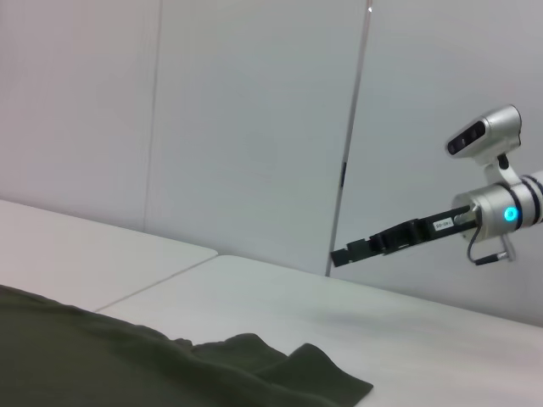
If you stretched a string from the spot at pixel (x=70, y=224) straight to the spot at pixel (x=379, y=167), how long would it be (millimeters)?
564 mm.
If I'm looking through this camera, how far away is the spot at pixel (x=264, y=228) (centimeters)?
87.8 cm.
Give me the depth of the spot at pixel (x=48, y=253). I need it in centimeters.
78.3 cm.
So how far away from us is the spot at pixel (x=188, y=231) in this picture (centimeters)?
93.5 cm.
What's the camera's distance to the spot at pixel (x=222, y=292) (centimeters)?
71.9 cm.
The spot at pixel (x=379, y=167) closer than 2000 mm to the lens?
Yes.
